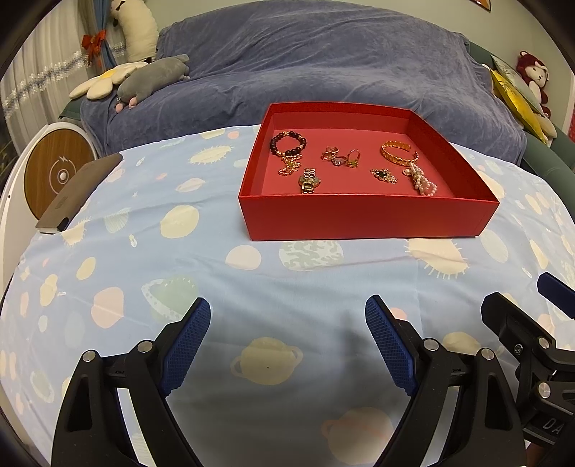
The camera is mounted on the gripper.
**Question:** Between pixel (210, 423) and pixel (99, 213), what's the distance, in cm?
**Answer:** 30.6cm

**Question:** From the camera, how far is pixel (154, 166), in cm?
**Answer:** 29.4cm

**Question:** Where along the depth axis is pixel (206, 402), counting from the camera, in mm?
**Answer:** 108mm

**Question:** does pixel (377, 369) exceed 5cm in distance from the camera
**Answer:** yes

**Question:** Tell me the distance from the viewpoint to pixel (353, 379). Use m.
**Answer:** 0.116m

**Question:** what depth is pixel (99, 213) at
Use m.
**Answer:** 0.235m

